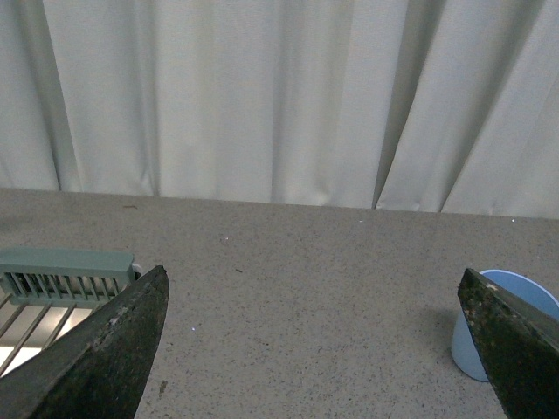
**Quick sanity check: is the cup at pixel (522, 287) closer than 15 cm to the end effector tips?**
No

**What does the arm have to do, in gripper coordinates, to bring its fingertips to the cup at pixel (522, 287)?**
Right 24.1 cm / down 17.6 cm / forward 19.2 cm

